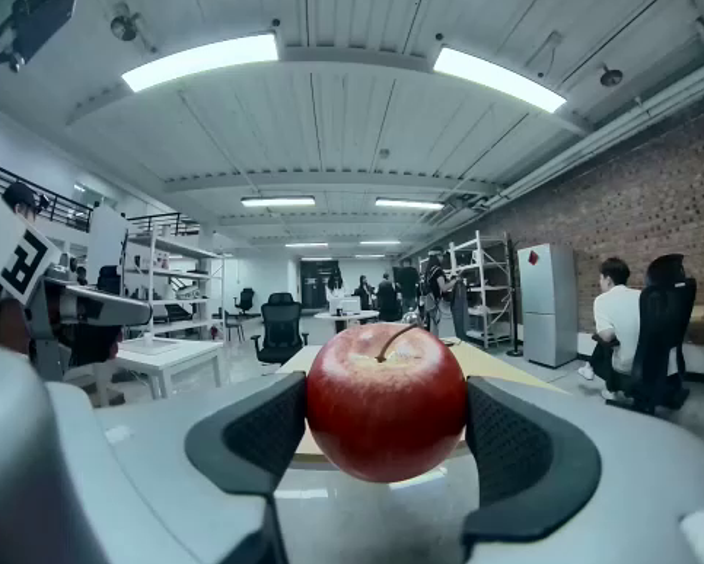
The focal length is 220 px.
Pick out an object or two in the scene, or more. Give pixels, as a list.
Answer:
- apple (388,402)

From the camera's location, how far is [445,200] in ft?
12.424

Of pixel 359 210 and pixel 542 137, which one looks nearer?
pixel 542 137

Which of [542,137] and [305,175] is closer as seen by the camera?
[542,137]

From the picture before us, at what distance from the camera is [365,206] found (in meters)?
4.357

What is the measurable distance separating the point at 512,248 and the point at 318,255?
4.499m

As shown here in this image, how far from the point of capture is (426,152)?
2.472 m

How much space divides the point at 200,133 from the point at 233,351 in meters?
3.594

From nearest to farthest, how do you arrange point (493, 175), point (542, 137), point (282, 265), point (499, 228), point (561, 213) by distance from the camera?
point (542, 137)
point (561, 213)
point (493, 175)
point (499, 228)
point (282, 265)

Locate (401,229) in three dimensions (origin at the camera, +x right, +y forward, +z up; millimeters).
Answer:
(1222, 5288, 1318)

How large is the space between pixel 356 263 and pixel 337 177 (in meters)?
3.203

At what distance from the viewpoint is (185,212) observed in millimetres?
3629

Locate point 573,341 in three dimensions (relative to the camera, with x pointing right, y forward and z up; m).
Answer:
(2.691, 1.866, -0.798)

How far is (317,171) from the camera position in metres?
3.012

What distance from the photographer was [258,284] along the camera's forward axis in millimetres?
5674

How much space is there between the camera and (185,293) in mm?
3306

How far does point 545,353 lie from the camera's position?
6.381ft

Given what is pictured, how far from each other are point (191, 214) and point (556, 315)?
5.989 m
